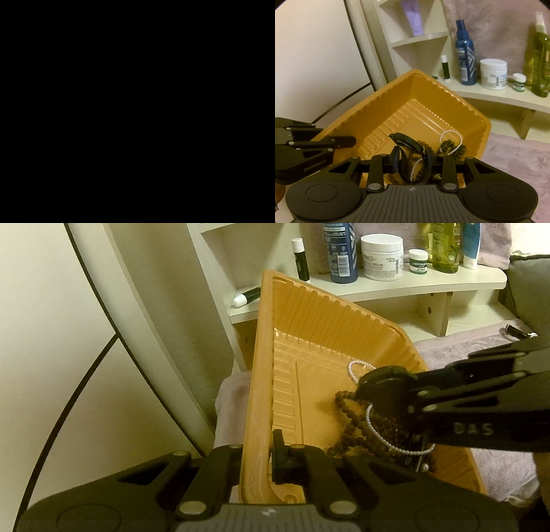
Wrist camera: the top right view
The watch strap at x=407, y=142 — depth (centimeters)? The depth is 13.5 cm.
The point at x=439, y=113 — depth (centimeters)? The depth is 29.2 cm.
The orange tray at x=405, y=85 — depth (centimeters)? The depth is 26.7 cm.
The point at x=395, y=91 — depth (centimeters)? The depth is 24.8 cm.
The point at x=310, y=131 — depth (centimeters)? The depth is 14.5 cm.
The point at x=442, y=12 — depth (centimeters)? The depth is 23.9 cm.
